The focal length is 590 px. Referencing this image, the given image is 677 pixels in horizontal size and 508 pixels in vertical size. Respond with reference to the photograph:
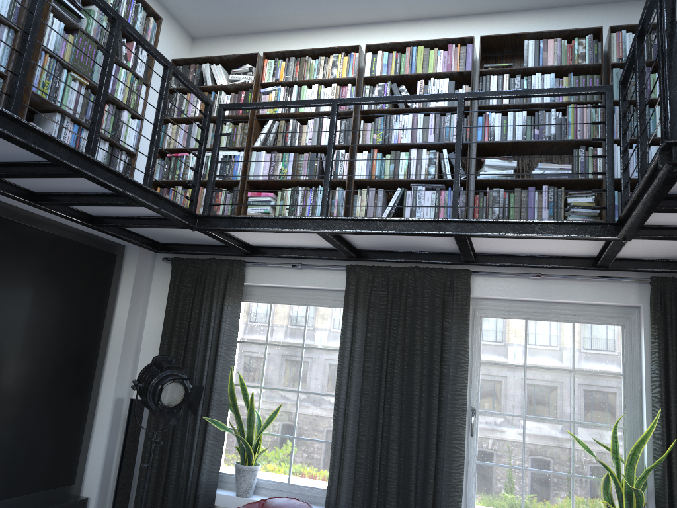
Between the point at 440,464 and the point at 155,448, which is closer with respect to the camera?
the point at 440,464

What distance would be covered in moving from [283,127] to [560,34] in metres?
2.21

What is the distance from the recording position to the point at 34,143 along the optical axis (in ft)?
8.73

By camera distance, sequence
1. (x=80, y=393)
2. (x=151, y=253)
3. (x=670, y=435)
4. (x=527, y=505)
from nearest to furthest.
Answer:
(x=670, y=435), (x=527, y=505), (x=80, y=393), (x=151, y=253)

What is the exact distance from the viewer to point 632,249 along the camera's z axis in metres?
3.72

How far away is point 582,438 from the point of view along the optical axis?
3.97 meters

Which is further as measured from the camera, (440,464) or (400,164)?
(400,164)

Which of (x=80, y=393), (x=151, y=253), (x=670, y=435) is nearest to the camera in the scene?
(x=670, y=435)

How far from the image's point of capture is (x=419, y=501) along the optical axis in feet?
12.9

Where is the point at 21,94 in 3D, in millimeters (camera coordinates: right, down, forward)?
(-1394, -599, 2576)

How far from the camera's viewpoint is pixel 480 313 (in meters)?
4.33

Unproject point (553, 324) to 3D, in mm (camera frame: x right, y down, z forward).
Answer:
(1538, 673, 4200)

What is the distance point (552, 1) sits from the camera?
15.0ft

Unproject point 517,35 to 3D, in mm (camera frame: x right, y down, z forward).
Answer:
(1338, -1459, 4383)

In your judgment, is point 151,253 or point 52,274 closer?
point 52,274

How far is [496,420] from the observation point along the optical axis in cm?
415

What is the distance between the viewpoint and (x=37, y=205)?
3.75 m

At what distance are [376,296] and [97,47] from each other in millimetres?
2620

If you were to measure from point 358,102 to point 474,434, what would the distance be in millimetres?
2452

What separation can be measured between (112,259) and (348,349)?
2.05 metres

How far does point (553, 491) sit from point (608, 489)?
369mm

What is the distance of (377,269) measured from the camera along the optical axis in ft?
14.5

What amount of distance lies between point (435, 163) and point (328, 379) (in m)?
1.85
